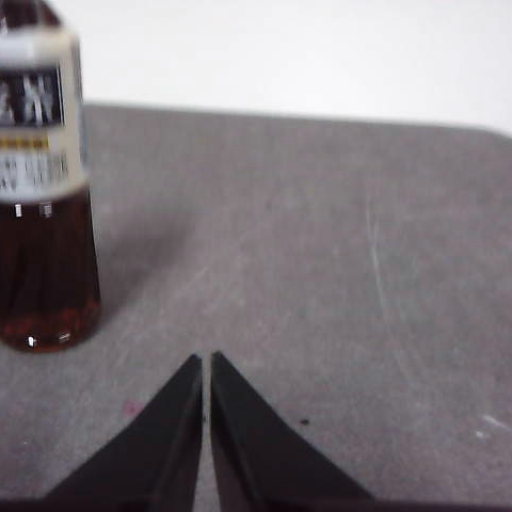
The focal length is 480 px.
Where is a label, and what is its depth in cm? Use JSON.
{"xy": [11, 88], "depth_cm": 19.6}
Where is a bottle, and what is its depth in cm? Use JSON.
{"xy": [6, 56], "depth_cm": 19.0}
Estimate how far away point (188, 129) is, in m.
0.598
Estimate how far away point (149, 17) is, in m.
0.609
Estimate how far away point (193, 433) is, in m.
0.098
